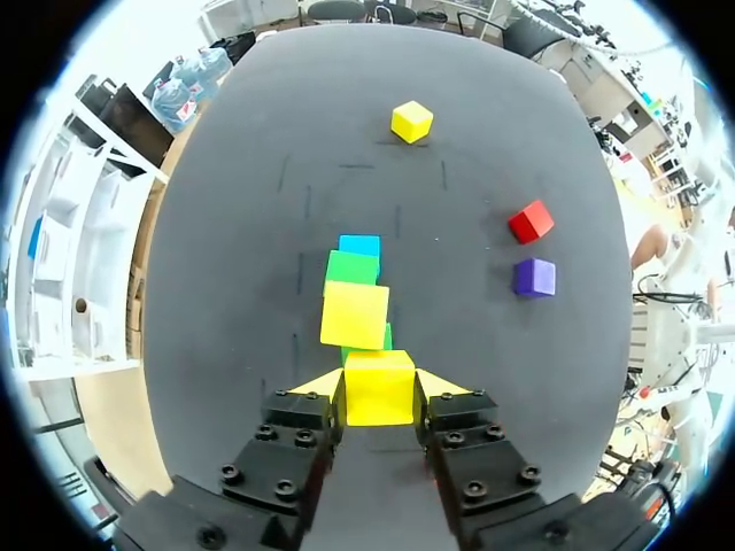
Query: More than 90 mm between the camera and the spot at pixel (188, 406)? Answer in JSON.
Result: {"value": true}
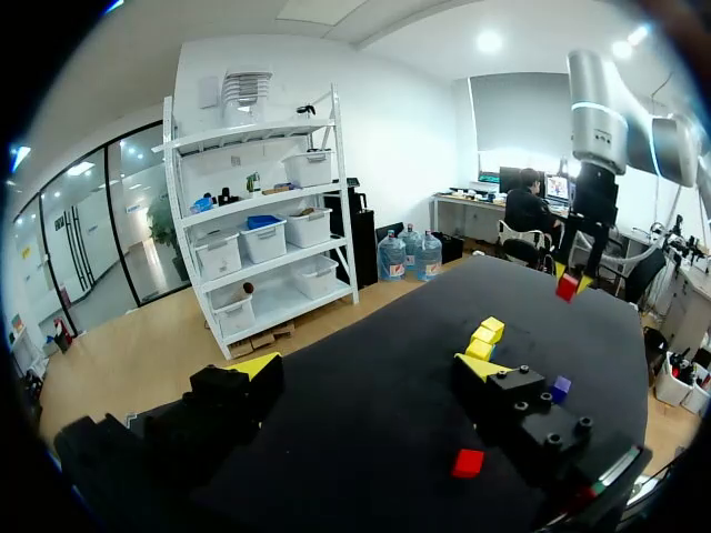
Query: More than 5000 mm between the camera and the spot at pixel (500, 98)? Answer in JSON.
Result: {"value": false}
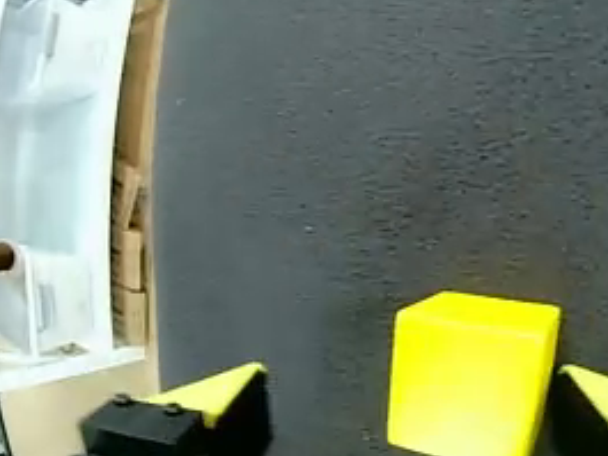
Query: More than 800 mm between the camera and the spot at pixel (56, 118)? Answer in JSON.
Result: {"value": true}
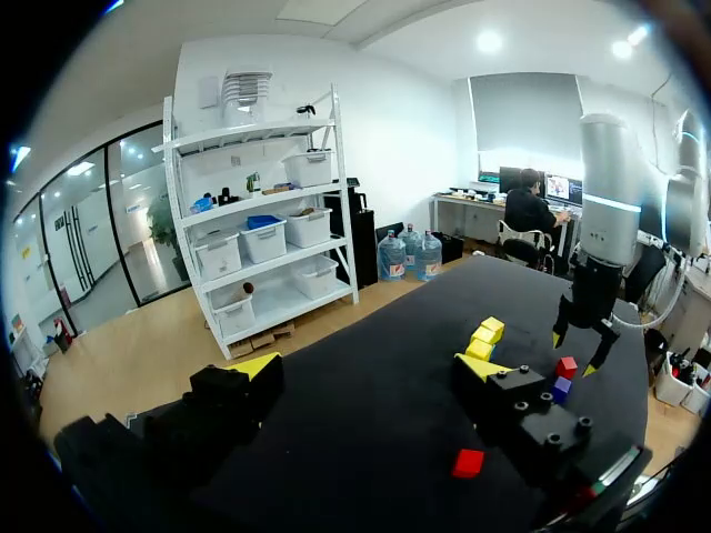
Query: More than 2000 mm between the camera and the spot at pixel (329, 94)? Answer in JSON.
Result: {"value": false}
